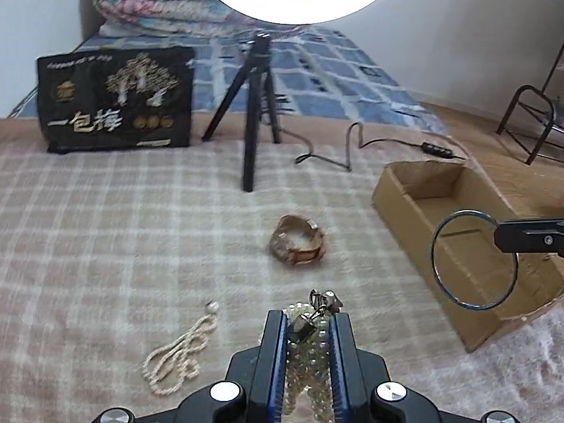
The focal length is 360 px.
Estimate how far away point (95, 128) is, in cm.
42.5
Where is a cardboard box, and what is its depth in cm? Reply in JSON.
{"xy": [485, 275], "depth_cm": 42.8}
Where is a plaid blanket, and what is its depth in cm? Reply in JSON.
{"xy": [42, 272], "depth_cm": 29.2}
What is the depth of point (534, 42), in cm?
166.3
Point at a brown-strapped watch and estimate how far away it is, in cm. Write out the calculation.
Position in the image: (282, 246)
Edge pixels: (274, 231), (324, 252)
Span in the image = sqrt((324 - 274)**2 + (252 - 231)**2) = 54 px
Real span ~ 5.8 cm
Distance from the camera = focal length * real span / span in the image = 360 * 5.8 / 54 = 38.7 cm
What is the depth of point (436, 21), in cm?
155.1
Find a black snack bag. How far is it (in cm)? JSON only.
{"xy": [104, 99], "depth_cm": 41.1}
